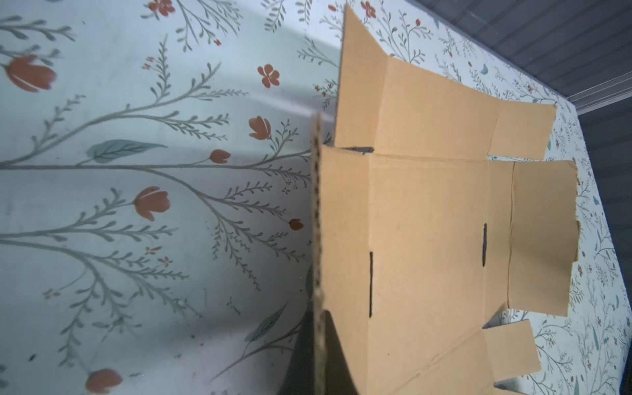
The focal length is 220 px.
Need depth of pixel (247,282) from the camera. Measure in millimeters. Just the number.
129

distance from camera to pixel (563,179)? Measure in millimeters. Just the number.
215

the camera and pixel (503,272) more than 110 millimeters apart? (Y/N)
Y.

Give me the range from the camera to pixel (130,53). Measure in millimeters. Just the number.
122

